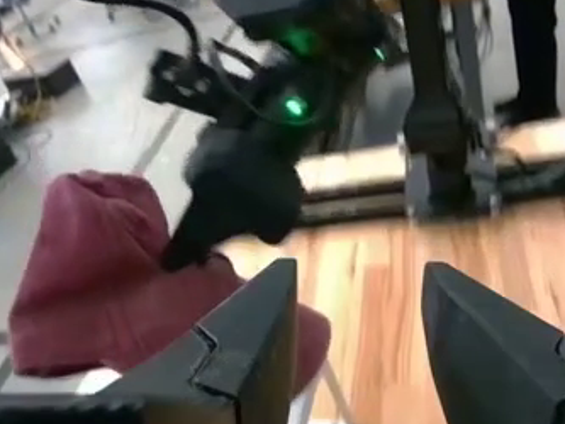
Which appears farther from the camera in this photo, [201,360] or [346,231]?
[346,231]

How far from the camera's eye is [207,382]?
63mm

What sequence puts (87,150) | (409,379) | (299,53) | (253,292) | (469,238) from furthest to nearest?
(87,150) → (469,238) → (409,379) → (299,53) → (253,292)

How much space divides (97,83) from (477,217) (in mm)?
4023

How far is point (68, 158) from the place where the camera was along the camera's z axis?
3.363m

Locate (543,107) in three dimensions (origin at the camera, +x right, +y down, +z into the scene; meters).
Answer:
(1.056, -0.422, 2.143)

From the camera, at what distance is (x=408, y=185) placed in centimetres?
78.0

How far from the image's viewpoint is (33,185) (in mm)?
3241

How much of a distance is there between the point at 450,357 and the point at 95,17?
6.078 m

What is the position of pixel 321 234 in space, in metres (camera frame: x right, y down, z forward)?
(0.058, 0.033, 0.798)

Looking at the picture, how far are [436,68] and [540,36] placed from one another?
1.557 meters

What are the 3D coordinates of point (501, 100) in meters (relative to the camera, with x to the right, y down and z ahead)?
(0.964, -0.489, 2.348)

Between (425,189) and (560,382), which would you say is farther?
(425,189)

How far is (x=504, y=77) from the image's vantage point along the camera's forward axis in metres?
2.502

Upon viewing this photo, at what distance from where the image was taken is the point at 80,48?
16.749 feet

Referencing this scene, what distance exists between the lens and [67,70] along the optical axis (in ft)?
14.192

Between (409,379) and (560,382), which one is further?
(409,379)

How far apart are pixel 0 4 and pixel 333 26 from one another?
5.426 m

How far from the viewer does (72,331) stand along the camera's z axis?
323 millimetres

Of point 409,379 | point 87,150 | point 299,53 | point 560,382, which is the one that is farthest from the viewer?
point 87,150

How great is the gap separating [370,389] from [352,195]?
329 millimetres

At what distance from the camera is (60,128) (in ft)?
12.456

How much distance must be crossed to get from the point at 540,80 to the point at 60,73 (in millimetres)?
3527
